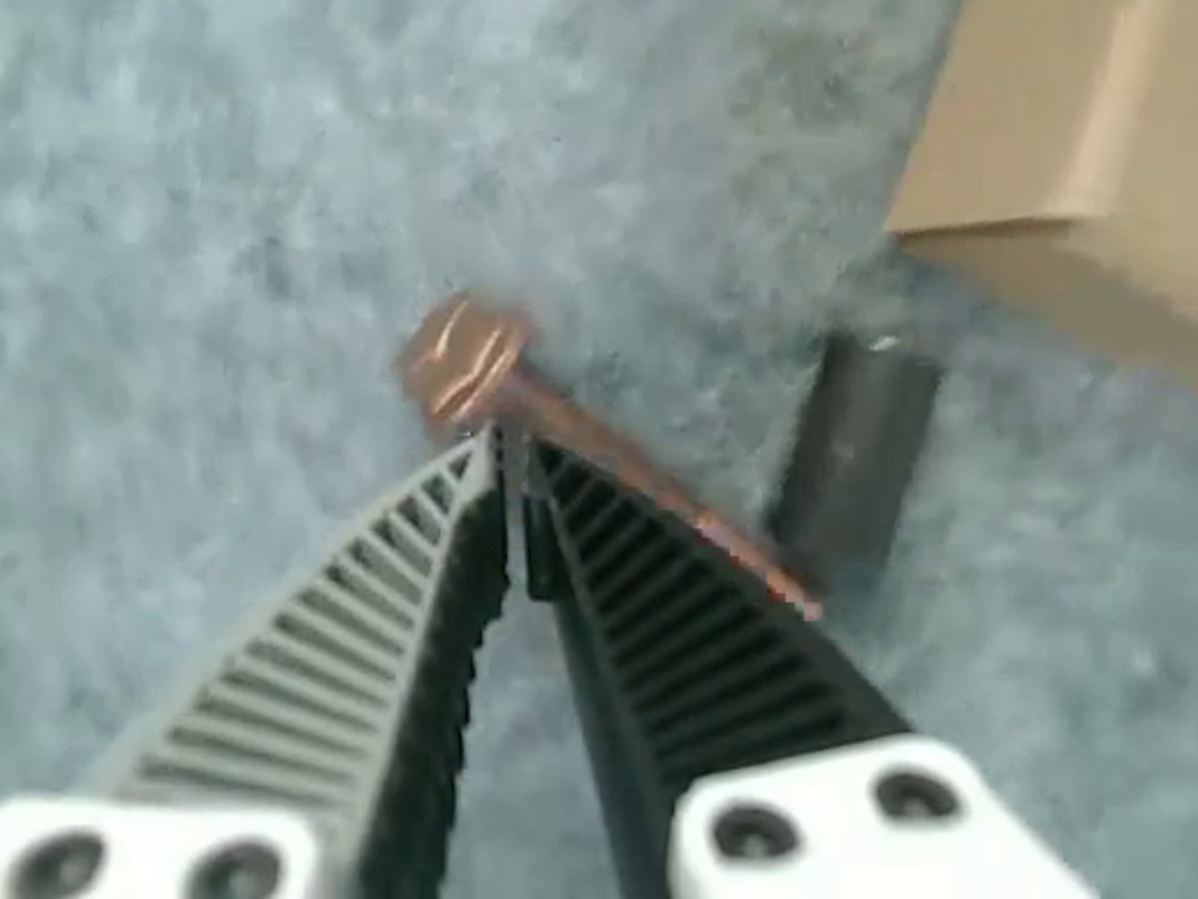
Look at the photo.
How wide does the hand have to open to take the loose black sleeve, in cm?
Probably around 1.8 centimeters.
Estimate the real-world distance between the copper bolt at pixel (471, 360) and the loose black sleeve at pixel (856, 448). Give it in cm.
Around 5.8 centimeters, point to point.
What's the distance from my viewpoint to the copper bolt, in cm?
Its depth is about 13.3 centimeters.
how big is the loose black sleeve lengthwise
Give it in cm.
Maybe 3.9 centimeters.
Looking at this photo, what's the depth of the loose black sleeve, in cm?
Maybe 15.2 centimeters.
